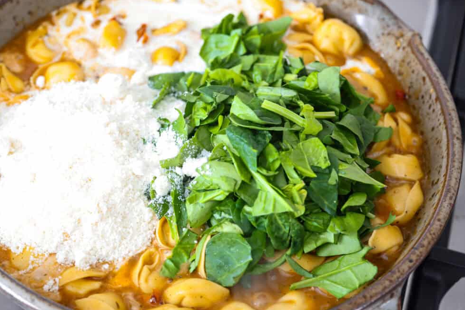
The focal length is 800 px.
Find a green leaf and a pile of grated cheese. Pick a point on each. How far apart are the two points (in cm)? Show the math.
Green leaf: at (341, 274), depth ≈ 41.0 cm
Pile of grated cheese: at (78, 170), depth ≈ 43.1 cm
Difference in the image plane ≈ 14.7 cm
Depth difference = 43.1 − 41.0 = 2.1 cm
Distance = √(difference in the image plane² + depth difference²) = √(14.7² + 2.1²) = 14.8 cm
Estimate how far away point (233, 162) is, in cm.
41.8
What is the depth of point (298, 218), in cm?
41.9
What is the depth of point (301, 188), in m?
0.412
